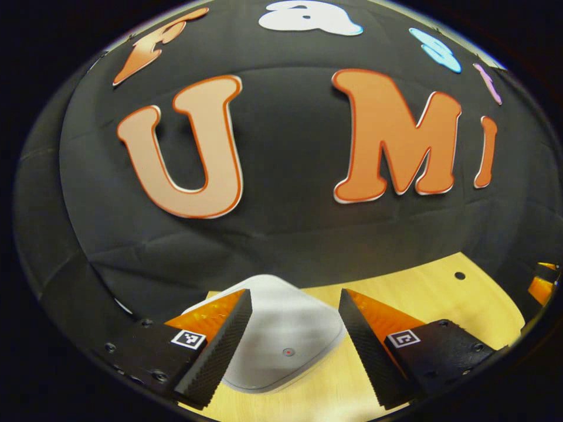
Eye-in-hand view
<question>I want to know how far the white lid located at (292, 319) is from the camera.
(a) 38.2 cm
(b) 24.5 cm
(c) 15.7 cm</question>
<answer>(b)</answer>
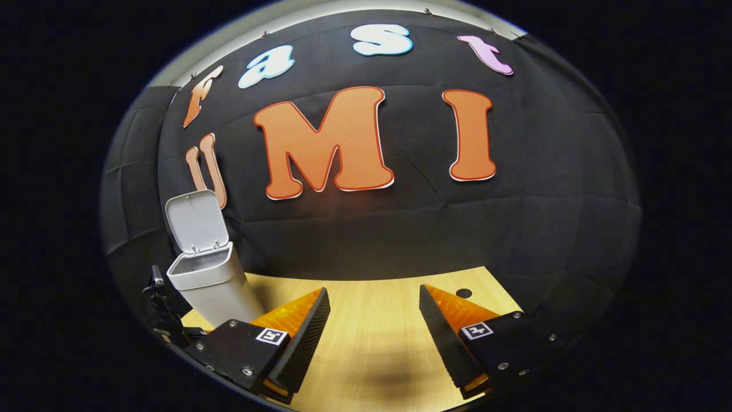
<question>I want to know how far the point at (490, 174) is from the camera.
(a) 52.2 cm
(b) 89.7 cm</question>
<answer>(a)</answer>
